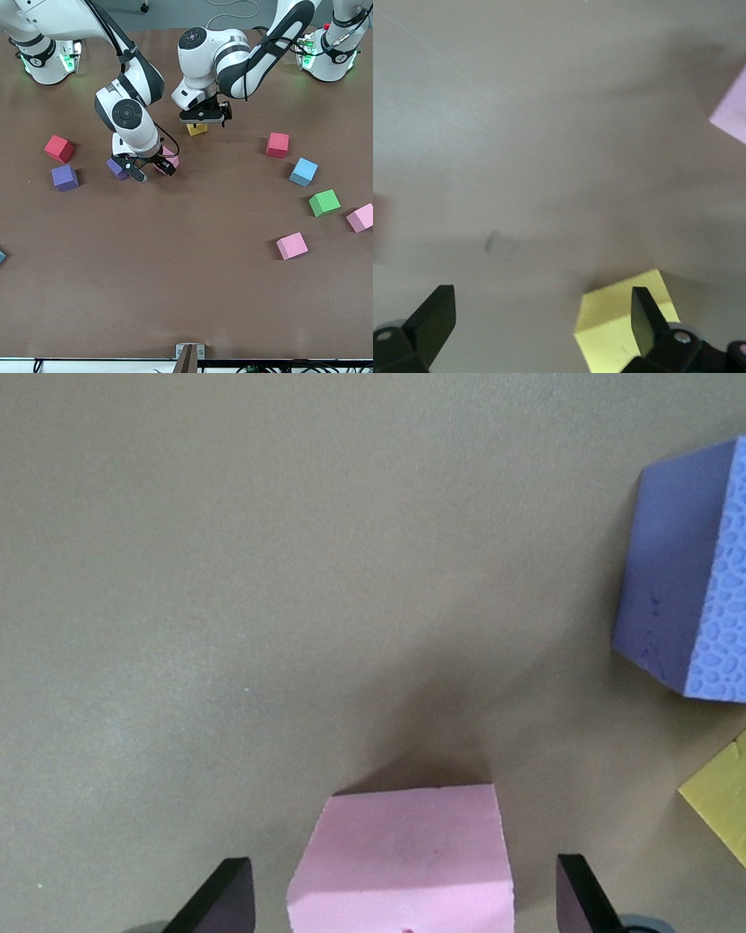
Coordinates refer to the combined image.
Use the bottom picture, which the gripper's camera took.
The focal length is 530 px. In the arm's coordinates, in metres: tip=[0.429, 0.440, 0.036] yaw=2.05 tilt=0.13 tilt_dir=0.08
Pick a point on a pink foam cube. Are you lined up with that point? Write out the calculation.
Pink foam cube: at (405, 899)
Where the gripper would land: (405, 866)
Offset right in the picture: about 0.002 m
Offset up in the picture: about 0.004 m
Picture right, in the arm's axes = (cos(yaw), sin(yaw)) = (cos(2.05), sin(2.05)) = (-0.461, 0.887)
Picture up, in the arm's axes = (-sin(yaw), cos(yaw)) = (-0.887, -0.461)
Move = offset right * picture right + offset up * picture up = 0.002 * (-0.461, 0.887) + 0.004 * (-0.887, -0.461) = (-0.004, 0.000) m
Target = tip + move = (0.429, 0.440) + (-0.004, 0.000) = (0.425, 0.440) m
Distance to move = sqrt((-0.004)^2 + 0.000^2) = 0.004 m
Lined up (within 0.02 m)? 0.004 < 0.02, so yes
